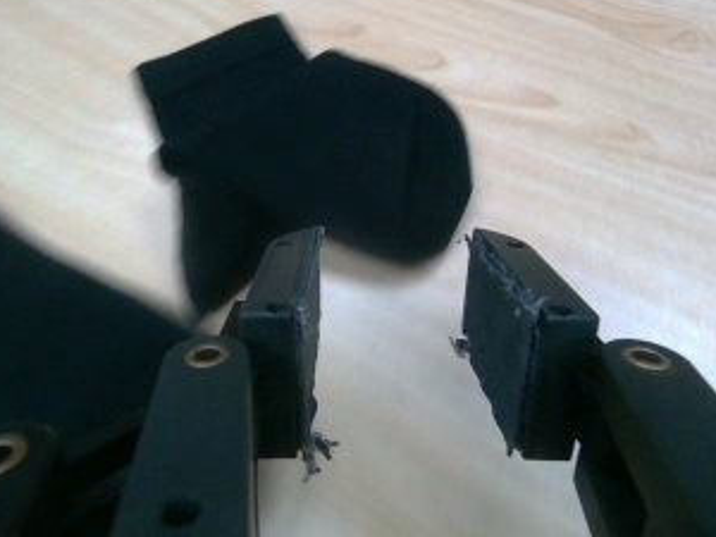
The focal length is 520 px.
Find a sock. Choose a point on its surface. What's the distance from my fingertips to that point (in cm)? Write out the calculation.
Where the fingertips would meet: pixel (383, 280), depth ≈ 11.2 cm
Sock: pixel (323, 137), depth ≈ 20.1 cm
Forward = object depth − fingertip depth = 20.1 − 11.2 = 8.9 cm
Right of the fingertips ≈ -1.6 cm
Down from the fingertips ≈ -5.0 cm
Straight-line distance = √(forward² + right² + down²) = √(8.9² + (-1.6)² + (-5.0)²) = 10.3 cm
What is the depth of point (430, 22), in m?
0.239
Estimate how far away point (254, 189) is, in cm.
19.3
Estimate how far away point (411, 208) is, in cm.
18.7
